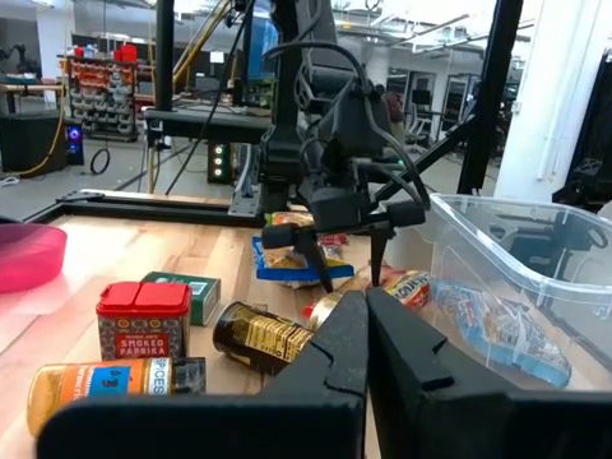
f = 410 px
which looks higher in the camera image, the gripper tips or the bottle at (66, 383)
The gripper tips
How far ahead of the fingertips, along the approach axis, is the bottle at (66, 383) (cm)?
Roughly 12.6 centimetres
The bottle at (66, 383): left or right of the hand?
Left
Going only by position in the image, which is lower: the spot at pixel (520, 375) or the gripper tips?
The spot at pixel (520, 375)
